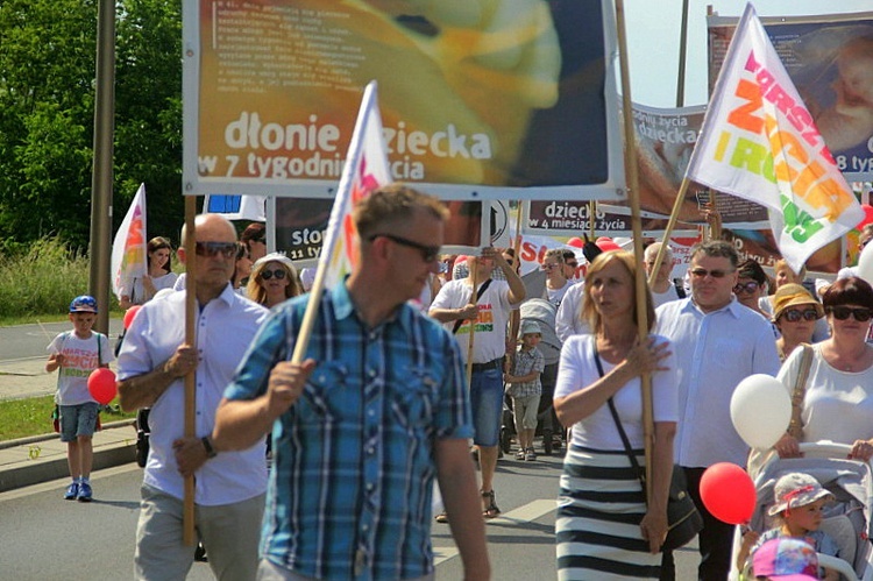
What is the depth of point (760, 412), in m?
11.017
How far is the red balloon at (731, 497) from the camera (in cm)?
1034.1
